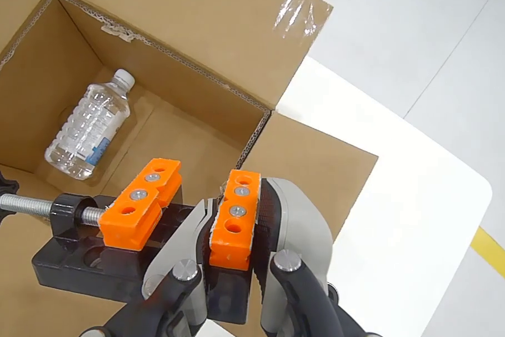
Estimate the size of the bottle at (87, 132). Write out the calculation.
Physical span ≈ 18.6 cm
Edge pixels: (62, 171), (127, 72)
Span in the image = sqrt((127 - 62)^2 + (171 - 72)^2) = 118 px
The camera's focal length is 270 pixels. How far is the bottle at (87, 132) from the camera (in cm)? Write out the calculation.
Distance = focal length * physical span / span in the image = 270 * 18.6 / 118 = 42.6 cm
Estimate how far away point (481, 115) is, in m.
1.210
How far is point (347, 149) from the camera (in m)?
0.279
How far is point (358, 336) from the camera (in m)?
0.075
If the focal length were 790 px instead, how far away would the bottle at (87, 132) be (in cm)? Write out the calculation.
Distance = focal length * physical span / span in the image = 790 * 18.6 / 118 = 124.5 cm
